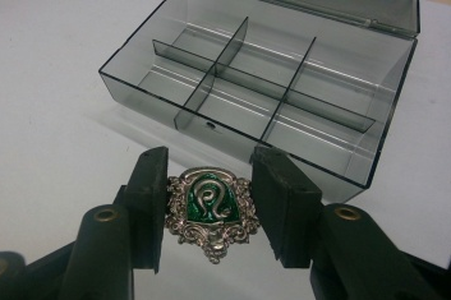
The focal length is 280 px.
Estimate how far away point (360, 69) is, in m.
0.225
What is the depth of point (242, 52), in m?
0.251
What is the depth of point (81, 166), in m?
0.212
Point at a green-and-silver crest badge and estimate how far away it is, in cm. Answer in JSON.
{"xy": [211, 220], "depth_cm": 9.0}
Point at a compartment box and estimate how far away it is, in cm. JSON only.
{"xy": [271, 73], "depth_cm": 23.8}
